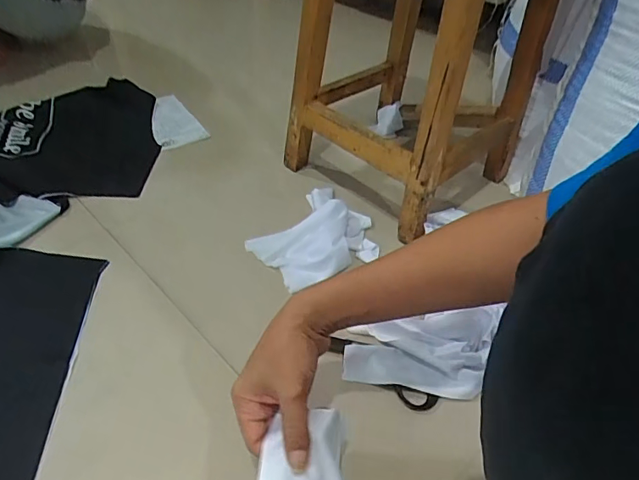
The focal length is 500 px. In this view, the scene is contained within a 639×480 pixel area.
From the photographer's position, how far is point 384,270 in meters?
0.44

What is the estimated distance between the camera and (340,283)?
451mm

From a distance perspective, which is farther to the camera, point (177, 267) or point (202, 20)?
point (202, 20)

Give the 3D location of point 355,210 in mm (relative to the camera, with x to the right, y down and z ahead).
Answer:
(61, -49, 835)

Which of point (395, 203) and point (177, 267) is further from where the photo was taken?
point (395, 203)

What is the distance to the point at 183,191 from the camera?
32.51 inches

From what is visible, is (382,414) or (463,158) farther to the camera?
(463,158)

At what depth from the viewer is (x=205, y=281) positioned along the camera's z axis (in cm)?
71.6

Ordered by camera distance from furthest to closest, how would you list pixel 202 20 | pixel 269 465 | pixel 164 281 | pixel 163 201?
pixel 202 20 → pixel 163 201 → pixel 164 281 → pixel 269 465

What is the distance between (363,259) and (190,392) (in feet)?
1.04

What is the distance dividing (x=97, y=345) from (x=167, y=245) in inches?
7.98

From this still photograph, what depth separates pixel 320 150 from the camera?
91.9 cm

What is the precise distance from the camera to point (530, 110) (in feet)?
2.90

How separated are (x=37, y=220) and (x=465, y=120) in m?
0.74

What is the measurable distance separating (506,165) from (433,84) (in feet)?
1.21

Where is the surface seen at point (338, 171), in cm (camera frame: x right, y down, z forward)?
(3.5, -12.4, 90.1)

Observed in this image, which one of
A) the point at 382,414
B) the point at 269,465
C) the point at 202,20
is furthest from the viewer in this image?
the point at 202,20

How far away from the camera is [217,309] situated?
68.6cm

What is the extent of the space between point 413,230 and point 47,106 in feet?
2.32

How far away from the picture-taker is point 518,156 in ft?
2.97

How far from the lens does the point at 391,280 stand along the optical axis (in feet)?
1.45

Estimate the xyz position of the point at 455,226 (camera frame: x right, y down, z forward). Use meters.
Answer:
(0.120, -0.012, 0.439)

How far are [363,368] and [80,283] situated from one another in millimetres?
399
